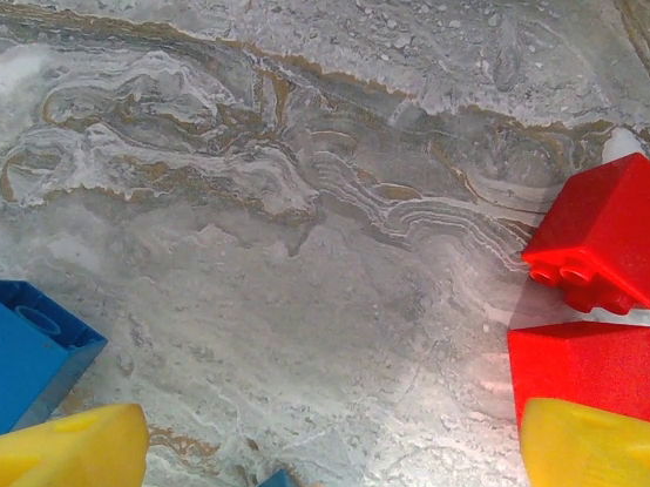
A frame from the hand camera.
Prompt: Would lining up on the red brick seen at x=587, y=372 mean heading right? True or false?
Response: True.

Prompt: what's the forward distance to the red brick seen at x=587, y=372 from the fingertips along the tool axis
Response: Projected onto the approach axis, the distance from the fingertips to the red brick seen at x=587, y=372 comes to 0.037 m.

